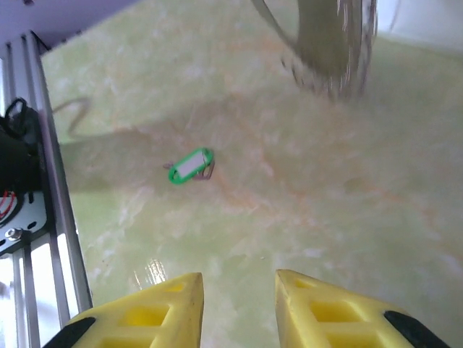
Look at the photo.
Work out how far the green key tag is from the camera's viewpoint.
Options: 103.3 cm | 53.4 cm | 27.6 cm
27.6 cm
